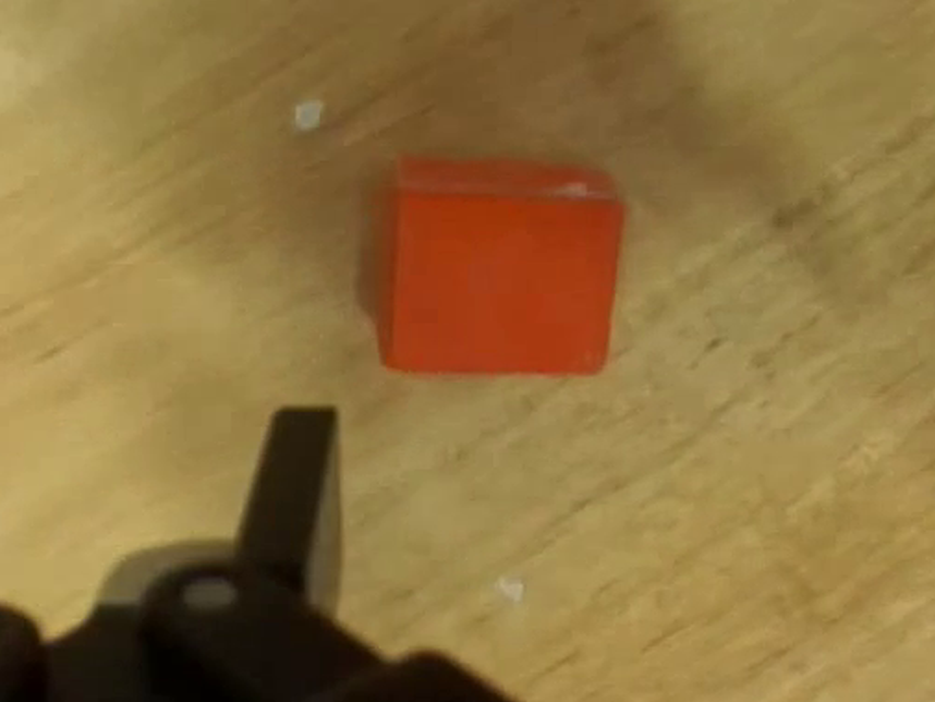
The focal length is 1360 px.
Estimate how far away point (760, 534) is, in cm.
23.3
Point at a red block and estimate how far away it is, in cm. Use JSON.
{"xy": [499, 281], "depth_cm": 19.0}
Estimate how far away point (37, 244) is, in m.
0.20
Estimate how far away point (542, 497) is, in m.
0.23
